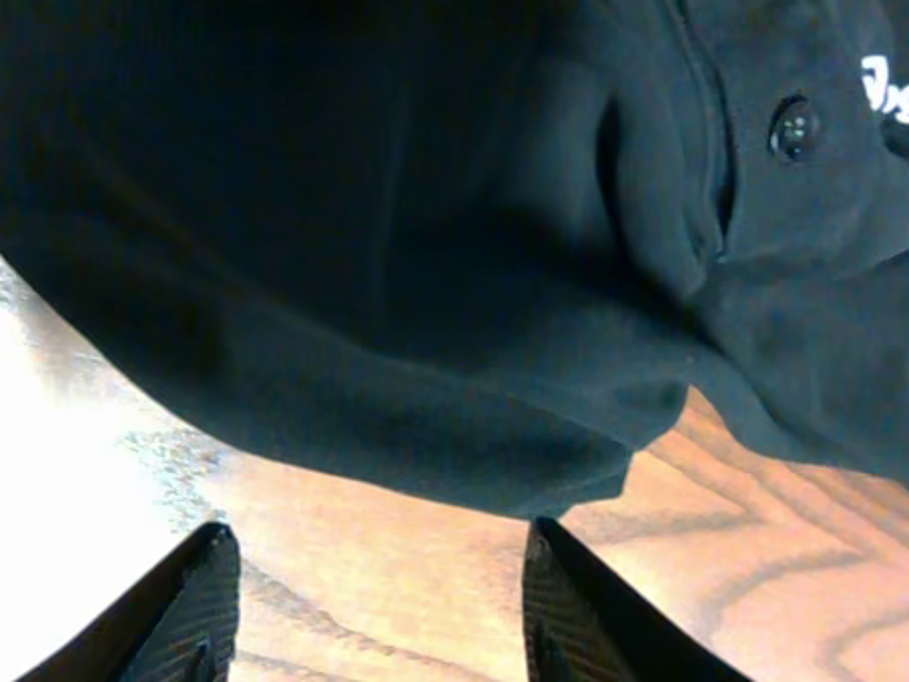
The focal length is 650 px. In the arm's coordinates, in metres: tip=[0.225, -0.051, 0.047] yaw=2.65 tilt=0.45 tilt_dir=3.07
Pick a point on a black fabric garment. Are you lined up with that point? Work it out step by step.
Black fabric garment: pixel (430, 203)
Where the gripper would land: (269, 422)
Gap right in the picture ≈ 0.035 m
Gap up in the picture ≈ 0.045 m
Picture right, in the arm's axes = (cos(yaw), sin(yaw)) = (cos(2.65), sin(2.65)) = (-0.882, 0.472)
Picture up, in the arm's axes = (-sin(yaw), cos(yaw)) = (-0.472, -0.882)
Move = gap right × picture right + gap up × picture up = 0.035 × (-0.882, 0.472) + 0.045 × (-0.472, -0.882) = (-0.052, -0.023) m
Goal = tip + move = (0.225, -0.051) + (-0.052, -0.023) = (0.173, -0.074) m
Length of the move = √((-0.052)² + (-0.023)²) = 0.057 m
Lined up (within 0.02 m)? 0.057 ≥ 0.02, so no
